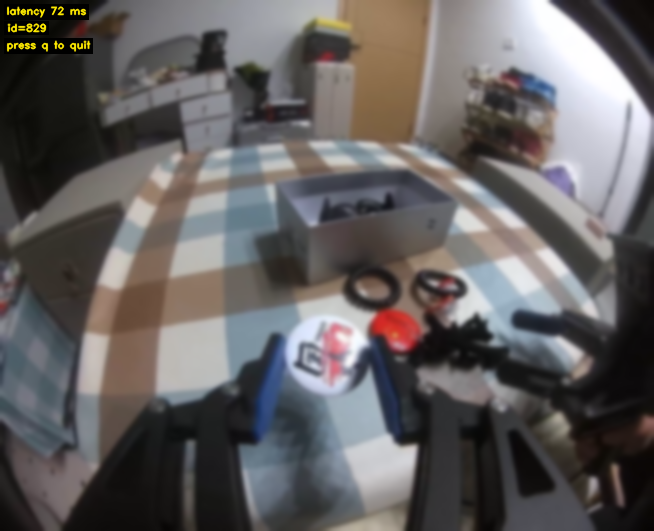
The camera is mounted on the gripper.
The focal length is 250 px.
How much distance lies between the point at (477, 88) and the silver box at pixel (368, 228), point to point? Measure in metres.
1.853 metres.
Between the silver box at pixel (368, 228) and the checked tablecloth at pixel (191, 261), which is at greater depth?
The checked tablecloth.
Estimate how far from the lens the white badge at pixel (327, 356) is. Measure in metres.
0.115 metres.
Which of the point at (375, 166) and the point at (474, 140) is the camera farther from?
The point at (474, 140).
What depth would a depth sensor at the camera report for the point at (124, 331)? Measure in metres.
0.176 metres.
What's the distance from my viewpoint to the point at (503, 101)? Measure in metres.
0.942 metres.
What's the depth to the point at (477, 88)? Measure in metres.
1.118 metres.
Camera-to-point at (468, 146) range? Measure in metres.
1.503 metres.
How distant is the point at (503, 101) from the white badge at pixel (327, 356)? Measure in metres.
1.743 metres.
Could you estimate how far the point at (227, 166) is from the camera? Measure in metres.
0.451 metres.
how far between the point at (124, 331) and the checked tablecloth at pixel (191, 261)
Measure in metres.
0.108 metres.
